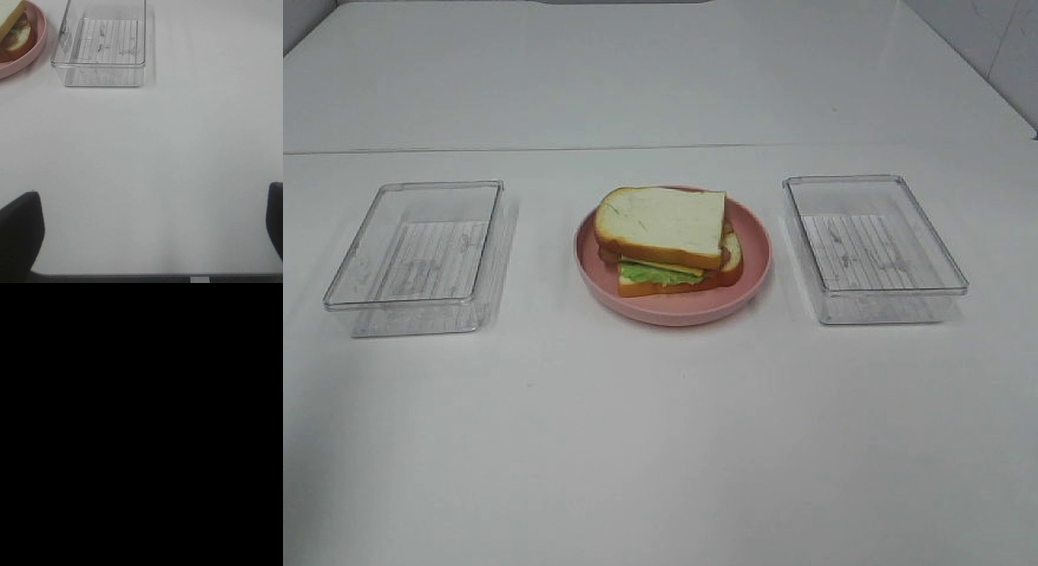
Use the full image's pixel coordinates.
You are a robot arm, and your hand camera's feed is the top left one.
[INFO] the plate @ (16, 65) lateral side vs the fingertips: Left.
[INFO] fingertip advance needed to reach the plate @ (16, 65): 352 mm.
